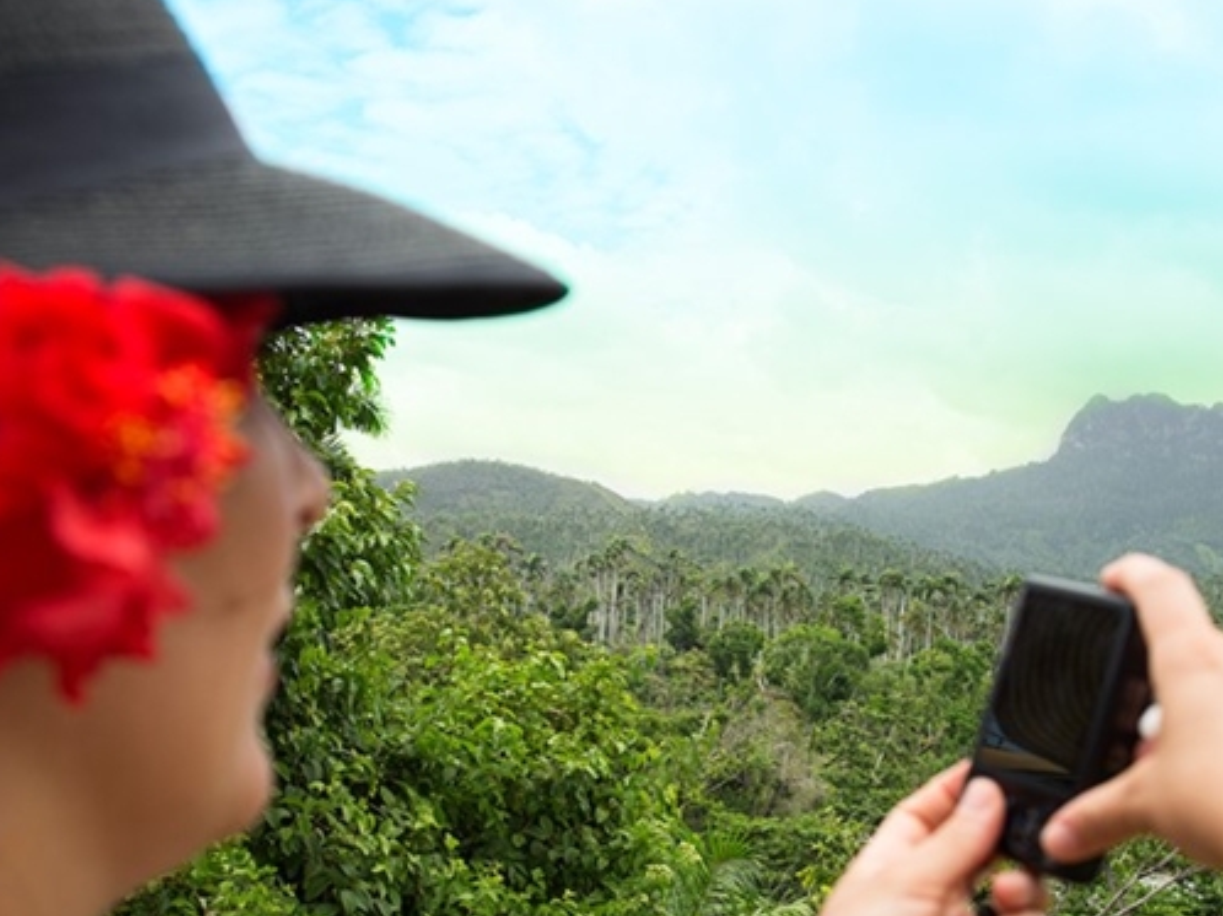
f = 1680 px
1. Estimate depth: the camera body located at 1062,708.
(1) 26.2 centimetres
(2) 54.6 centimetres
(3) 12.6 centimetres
2
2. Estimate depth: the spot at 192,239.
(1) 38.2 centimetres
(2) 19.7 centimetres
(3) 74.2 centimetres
1
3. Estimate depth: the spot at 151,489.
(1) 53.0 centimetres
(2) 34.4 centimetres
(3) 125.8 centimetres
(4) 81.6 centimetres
2
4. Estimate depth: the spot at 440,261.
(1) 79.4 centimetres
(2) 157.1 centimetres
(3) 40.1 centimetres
3
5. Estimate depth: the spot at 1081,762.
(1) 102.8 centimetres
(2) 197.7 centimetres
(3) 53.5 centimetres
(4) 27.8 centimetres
3
